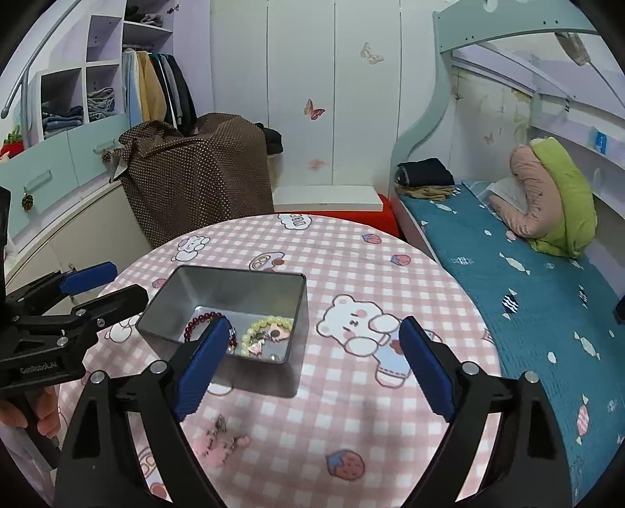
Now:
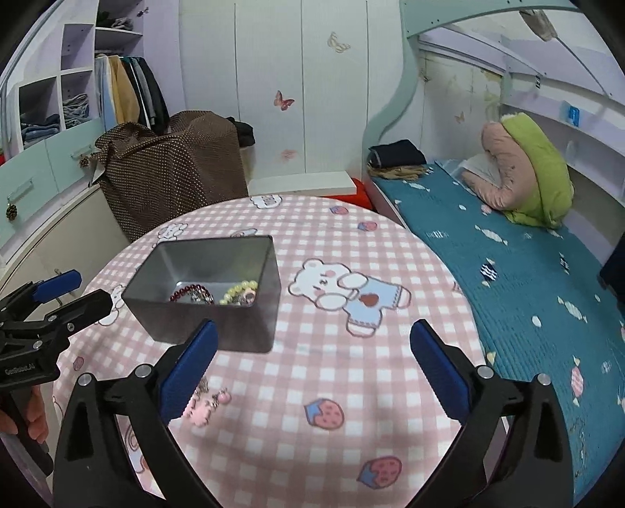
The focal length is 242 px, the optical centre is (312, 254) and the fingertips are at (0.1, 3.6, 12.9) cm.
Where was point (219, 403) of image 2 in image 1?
[237, 446]
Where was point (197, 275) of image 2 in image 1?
[219, 301]
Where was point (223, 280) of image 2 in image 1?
[247, 311]
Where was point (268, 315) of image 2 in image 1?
[295, 357]
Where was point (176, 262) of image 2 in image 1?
[196, 286]
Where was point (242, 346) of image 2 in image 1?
[265, 388]
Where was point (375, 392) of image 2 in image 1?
[398, 446]
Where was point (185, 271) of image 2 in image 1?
[206, 296]
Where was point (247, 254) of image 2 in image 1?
[276, 289]
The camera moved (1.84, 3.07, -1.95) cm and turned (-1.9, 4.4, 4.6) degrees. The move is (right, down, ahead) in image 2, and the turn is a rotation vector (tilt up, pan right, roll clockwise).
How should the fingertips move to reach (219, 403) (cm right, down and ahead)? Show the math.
In image 1: (237, 446)
Lens distortion: too large to triangulate
Estimated depth ≈ 16.3 cm
Right of the camera ≈ -7.8 cm
Down from the camera ≈ 12.5 cm
From the fingertips = (right, down, depth) - fingertips = (-7.8, 12.5, 16.3) - (0.1, 3.6, 12.9) = (-7.9, 8.9, 3.4) cm
Between the fingers? no
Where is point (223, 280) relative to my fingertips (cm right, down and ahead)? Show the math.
In image 1: (247, 311)
Lens distortion: small
Without the rotation = (247, 311) rotated by (1.9, -4.4, -4.6) degrees = (232, 310)
Shift in y = 310 - 280 = 30 px
Pixels from centre = 310 - 254 = 56 px
Depth = (focal length × move down - pixels from centre × move ahead) / shift = (242 × 3.07 - 56 × (-1.95)) / 30 = (742.94 - (-109.2)) / 30 = 852.14 / 30 = 28.4 cm
Right of the camera ≈ -11.0 cm
Down from the camera ≈ 3.2 cm
From the fingertips = (right, down, depth) - fingertips = (-11.0, 3.2, 28.4) - (0.1, 3.6, 12.9) = (-11.1, -0.4, 15.5) cm
Between the fingers? no
